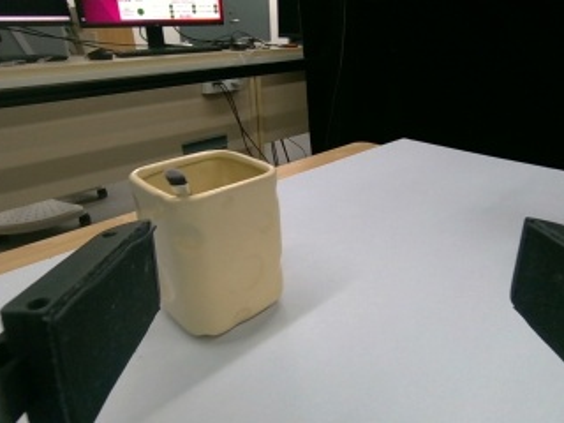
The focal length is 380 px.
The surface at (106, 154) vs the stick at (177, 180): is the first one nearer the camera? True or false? false
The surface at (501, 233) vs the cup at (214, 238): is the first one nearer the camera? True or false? false
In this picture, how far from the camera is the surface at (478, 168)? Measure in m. Maybe 0.558 m.
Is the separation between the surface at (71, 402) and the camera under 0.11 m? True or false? true
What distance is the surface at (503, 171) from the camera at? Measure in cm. It's 53.7 cm away.
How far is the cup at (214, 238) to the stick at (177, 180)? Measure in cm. Around 4.7 cm.
